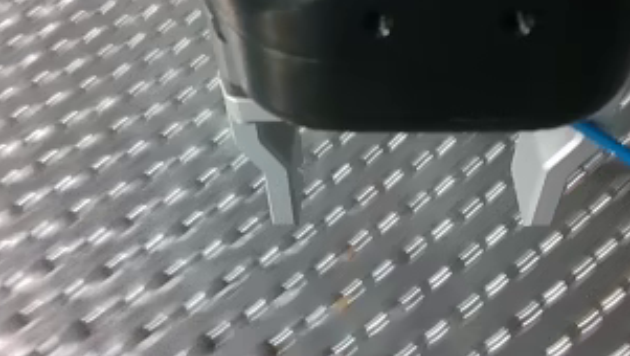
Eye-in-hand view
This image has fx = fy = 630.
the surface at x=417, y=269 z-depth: 8.8 inches.
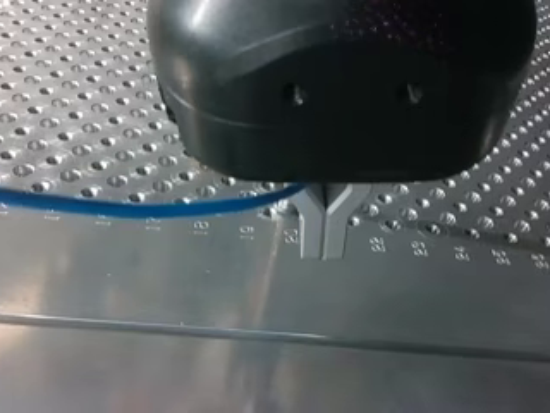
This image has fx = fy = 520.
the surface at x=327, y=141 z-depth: 3.3 inches.
